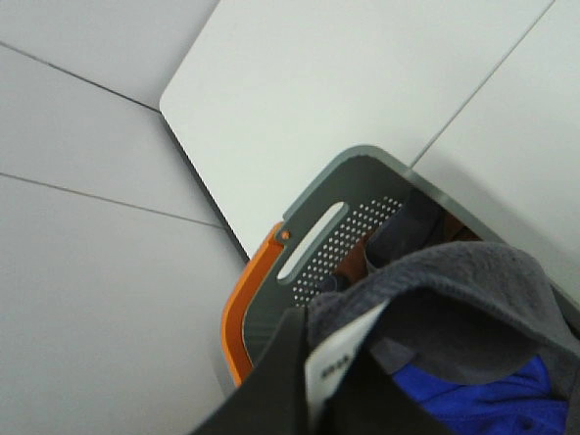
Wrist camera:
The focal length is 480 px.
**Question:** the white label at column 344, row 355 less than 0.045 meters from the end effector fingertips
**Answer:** yes

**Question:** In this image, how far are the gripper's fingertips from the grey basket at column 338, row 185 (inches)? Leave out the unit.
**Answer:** 13.9

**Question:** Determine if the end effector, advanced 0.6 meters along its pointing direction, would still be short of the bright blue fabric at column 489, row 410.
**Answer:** no

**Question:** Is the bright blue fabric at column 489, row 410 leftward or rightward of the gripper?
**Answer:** right

